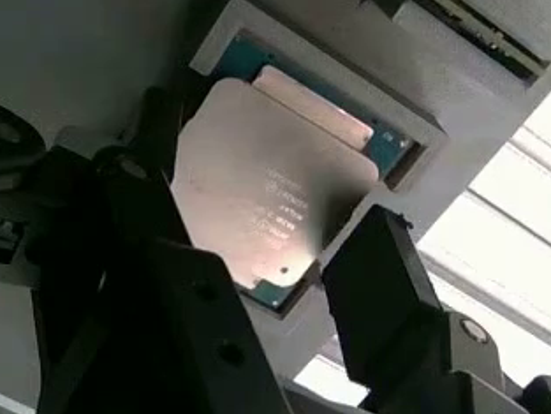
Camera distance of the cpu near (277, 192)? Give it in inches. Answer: 6.2 in
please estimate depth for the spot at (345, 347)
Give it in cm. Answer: 13.6 cm
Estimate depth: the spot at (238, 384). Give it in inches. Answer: 2.9 in
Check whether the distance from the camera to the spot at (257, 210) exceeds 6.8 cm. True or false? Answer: True
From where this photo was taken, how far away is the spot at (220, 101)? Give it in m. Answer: 0.147 m
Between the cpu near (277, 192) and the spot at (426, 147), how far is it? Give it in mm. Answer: 35 mm
